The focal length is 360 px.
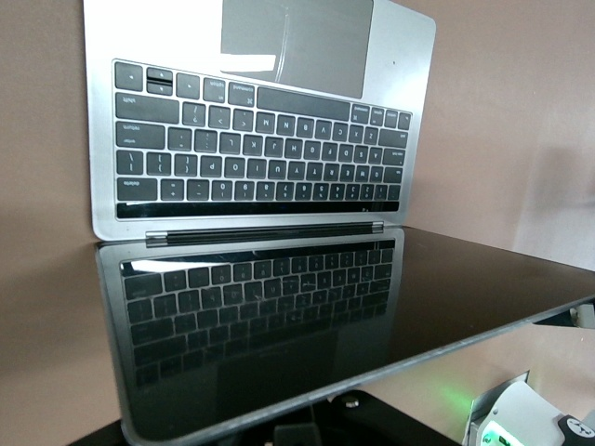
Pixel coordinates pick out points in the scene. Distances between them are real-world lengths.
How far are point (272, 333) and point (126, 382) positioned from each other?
0.053 m

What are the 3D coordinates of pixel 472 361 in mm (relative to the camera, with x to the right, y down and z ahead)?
(277, 217, 574)

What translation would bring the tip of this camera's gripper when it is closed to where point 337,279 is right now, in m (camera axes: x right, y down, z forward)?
(0.032, -0.033, 0.041)

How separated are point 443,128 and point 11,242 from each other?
406 mm

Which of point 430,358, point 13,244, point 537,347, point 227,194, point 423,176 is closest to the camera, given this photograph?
point 430,358

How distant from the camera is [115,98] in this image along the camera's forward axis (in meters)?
0.230

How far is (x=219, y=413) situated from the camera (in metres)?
0.095

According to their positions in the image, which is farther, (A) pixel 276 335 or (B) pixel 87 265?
(B) pixel 87 265

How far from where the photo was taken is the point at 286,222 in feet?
1.054

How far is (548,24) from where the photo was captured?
45.8cm

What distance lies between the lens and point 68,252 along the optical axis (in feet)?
0.792

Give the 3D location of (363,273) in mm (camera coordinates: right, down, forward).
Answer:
(38, 28, 217)

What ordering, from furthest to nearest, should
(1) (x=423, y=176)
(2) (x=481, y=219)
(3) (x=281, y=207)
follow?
1. (2) (x=481, y=219)
2. (1) (x=423, y=176)
3. (3) (x=281, y=207)

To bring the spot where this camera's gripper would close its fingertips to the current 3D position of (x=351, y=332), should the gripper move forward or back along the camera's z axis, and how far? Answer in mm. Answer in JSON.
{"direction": "back", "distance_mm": 21}

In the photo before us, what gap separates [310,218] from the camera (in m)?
0.333

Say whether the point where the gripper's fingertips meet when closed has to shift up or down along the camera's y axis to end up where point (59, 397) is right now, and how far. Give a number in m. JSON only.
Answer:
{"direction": "down", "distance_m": 0.062}

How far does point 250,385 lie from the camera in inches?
4.20

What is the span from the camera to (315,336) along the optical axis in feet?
0.453

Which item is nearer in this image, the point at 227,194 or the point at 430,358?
the point at 430,358

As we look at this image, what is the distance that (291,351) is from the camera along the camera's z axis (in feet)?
0.415

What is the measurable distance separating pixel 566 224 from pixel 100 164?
0.719 metres

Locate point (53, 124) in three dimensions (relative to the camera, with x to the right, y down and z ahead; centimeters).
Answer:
(-15.3, -6.3, 22.1)

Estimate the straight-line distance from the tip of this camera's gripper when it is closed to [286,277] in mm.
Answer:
52

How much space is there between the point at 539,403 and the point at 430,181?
1.589 ft

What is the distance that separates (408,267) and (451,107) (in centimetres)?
25.0

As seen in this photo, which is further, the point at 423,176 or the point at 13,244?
the point at 423,176

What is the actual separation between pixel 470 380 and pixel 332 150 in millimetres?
485
